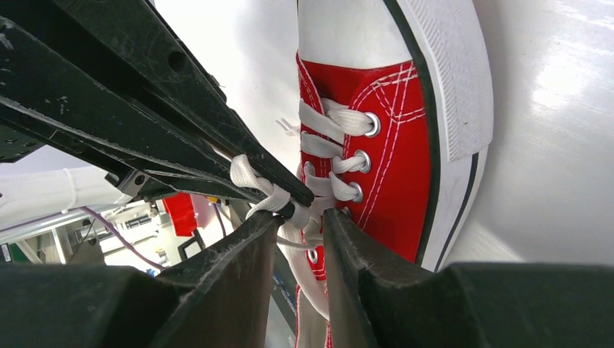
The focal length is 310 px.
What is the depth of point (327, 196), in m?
0.153
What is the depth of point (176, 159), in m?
0.121
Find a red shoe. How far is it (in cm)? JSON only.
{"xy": [395, 109], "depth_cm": 11.3}
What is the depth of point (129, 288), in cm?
3.2
